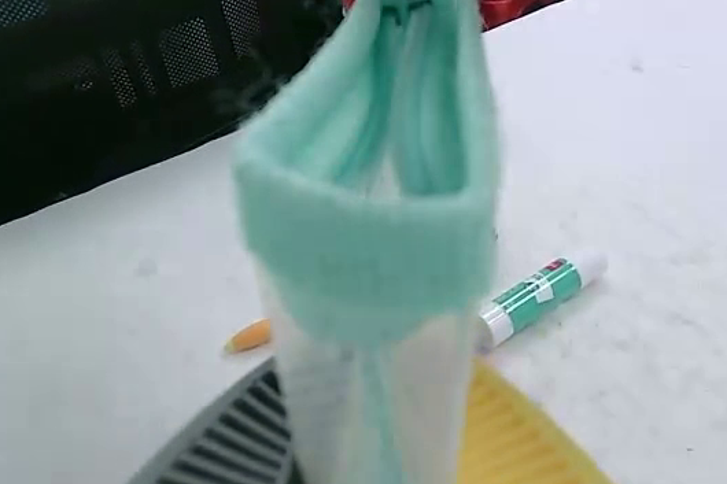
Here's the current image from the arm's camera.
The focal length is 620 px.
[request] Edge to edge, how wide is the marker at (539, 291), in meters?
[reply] Approx. 0.019 m
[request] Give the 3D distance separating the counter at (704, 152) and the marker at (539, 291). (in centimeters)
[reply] Approx. 18.0 cm
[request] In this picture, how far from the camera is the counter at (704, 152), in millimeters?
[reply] Approx. 408 mm
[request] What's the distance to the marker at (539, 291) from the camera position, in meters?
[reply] Approx. 0.308 m
